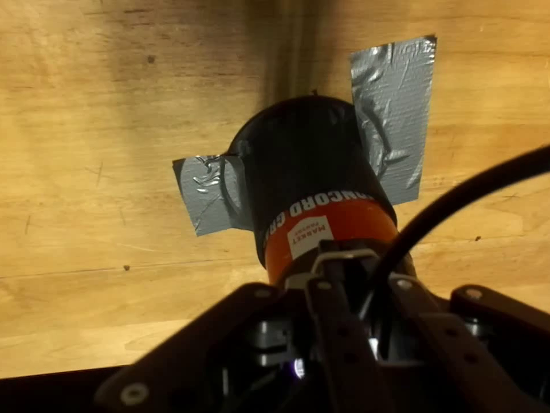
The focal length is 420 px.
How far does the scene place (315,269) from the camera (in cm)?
14.8

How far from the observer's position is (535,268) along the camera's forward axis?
1.342 feet

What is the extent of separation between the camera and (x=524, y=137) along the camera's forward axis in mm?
295

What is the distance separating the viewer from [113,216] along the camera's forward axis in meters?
0.29

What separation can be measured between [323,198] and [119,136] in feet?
0.42

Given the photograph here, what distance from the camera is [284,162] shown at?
0.23 meters

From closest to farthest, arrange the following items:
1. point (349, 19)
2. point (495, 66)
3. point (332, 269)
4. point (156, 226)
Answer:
1. point (332, 269)
2. point (349, 19)
3. point (495, 66)
4. point (156, 226)

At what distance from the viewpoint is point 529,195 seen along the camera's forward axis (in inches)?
13.22

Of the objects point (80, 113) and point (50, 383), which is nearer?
point (80, 113)

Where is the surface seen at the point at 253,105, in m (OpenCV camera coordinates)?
(-0.013, -0.059, 0.246)

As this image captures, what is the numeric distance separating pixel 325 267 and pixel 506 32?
0.18 meters

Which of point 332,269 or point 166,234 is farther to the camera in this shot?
point 166,234

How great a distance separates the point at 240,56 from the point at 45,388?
1.366 feet

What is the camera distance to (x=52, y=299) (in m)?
0.34

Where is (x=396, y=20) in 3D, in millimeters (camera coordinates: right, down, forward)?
(64, -98, 225)

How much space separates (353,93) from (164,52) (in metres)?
0.11

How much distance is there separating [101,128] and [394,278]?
0.18 metres

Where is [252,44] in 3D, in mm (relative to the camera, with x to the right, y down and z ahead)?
(-12, -85, 222)

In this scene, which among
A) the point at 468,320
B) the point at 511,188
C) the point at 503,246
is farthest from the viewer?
the point at 503,246

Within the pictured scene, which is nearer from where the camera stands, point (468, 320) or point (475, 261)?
point (468, 320)

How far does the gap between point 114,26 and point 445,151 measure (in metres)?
0.22

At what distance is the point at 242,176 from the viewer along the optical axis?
27.3cm

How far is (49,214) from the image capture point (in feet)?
0.91
